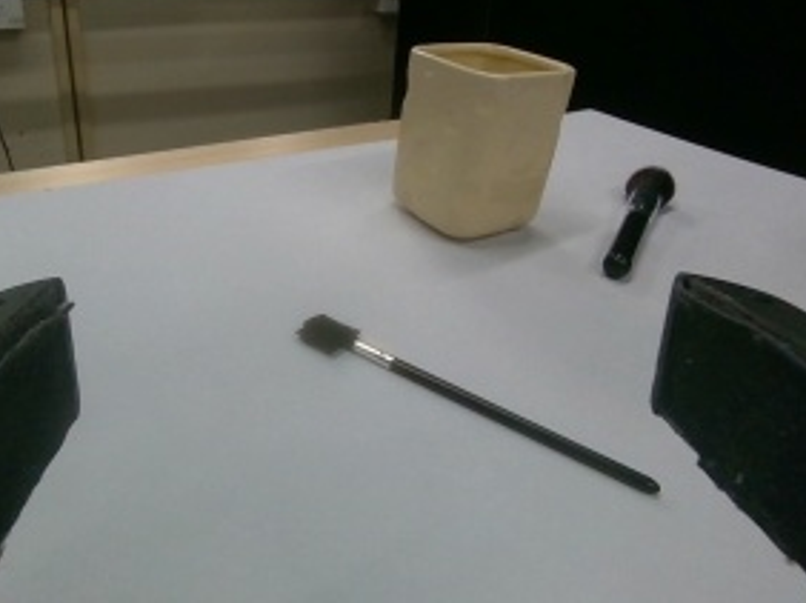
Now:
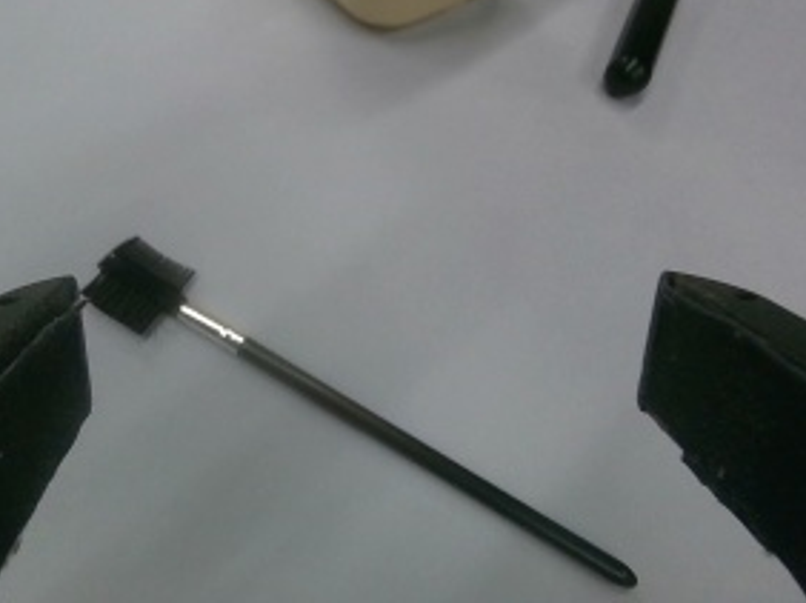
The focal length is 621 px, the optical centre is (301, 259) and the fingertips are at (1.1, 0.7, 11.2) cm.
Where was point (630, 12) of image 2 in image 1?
[615, 237]
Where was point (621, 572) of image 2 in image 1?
[649, 483]
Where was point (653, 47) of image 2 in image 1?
[630, 249]
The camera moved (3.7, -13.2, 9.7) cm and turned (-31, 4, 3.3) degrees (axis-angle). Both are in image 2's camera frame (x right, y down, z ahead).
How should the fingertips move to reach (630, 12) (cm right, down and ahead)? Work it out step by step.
Match in image 1: (615, 237)
Lens distortion: small
With the camera's turn undone = (615, 237) rotated by (31, -4, -3.3) degrees = (604, -158)
Parallax in y = -158 − 12 = -170 px
Pixels from centre = -158 − 259 = -417 px
Depth = (focal length × move down − pixels from centre × move ahead) / parallax = (621 × (-13.2) − (-417) × 9.7) / (-170) = (-8197.2 − (-4044.9)) / (-170) = -4152.3 / (-170) = 24.4 cm
Right of the camera ≈ 13.0 cm
Down from the camera ≈ -9.9 cm
From the fingertips = (right, down, depth) − fingertips = (13.0, -9.9, 24.4) − (1.1, 0.7, 11.2) = (11.9, -10.6, 13.2) cm
Between the fingers? no
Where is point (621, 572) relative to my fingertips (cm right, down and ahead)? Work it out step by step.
Match in image 1: (649, 483)
Lens distortion: small
With the camera's turn undone = (649, 483) rotated by (31, -4, -3.3) degrees = (585, 117)
Parallax in y = 117 − 572 = -455 px
Pixels from centre = 117 − 259 = -142 px
Depth = (focal length × move down − pixels from centre × move ahead) / parallax = (621 × (-13.2) − (-142) × 9.7) / (-455) = (-8197.2 − (-1377.4)) / (-455) = -6819.8 / (-455) = 15.0 cm
Right of the camera ≈ 7.8 cm
Down from the camera ≈ 7.7 cm
From the fingertips = (right, down, depth) − fingertips = (7.8, 7.7, 15.0) − (1.1, 0.7, 11.2) = (6.7, 7.0, 3.8) cm
Between the fingers? no
